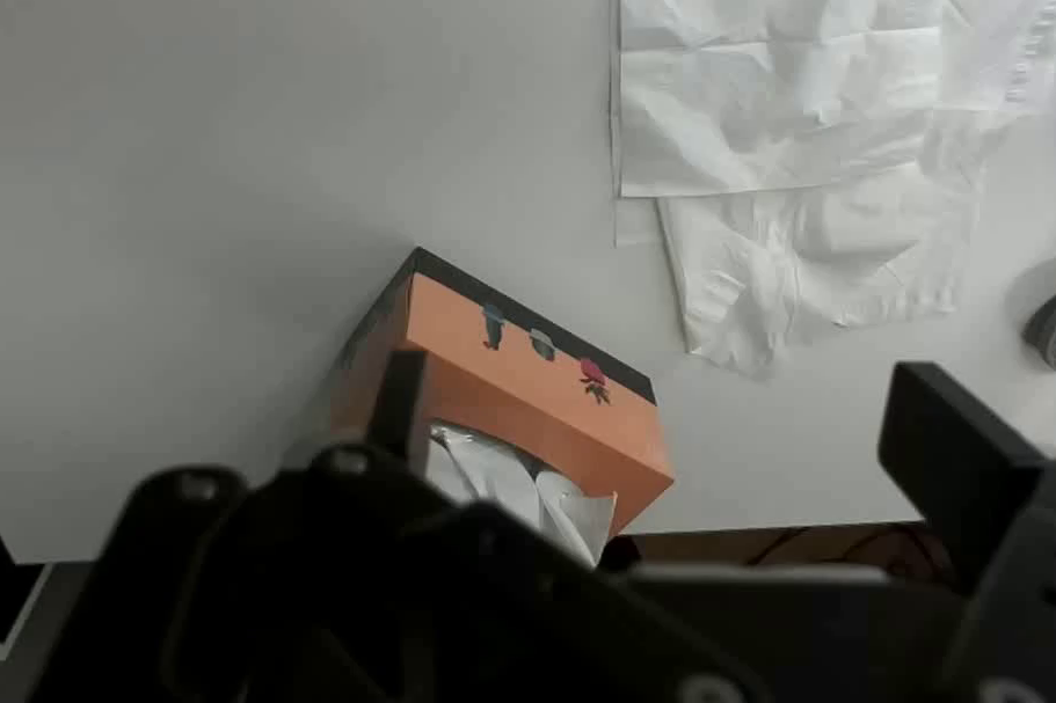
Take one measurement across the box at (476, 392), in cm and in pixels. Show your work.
Real size ≈ 26.1 cm
Endpoints: (358, 326), (658, 495)
Size in pixels = √((658 - 358)² + (495 - 326)²) = 344 px
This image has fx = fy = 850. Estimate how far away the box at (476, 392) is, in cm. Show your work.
Distance from the camera = focal length × real size / size in pixels = 850 × 26.1 / 344 = 64.5 cm
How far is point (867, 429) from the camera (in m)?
0.785
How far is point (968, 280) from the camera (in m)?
0.696
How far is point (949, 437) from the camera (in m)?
0.138
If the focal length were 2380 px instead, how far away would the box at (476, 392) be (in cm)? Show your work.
Distance from the camera = focal length × real size / size in pixels = 2380 × 26.1 / 344 = 180.6 cm
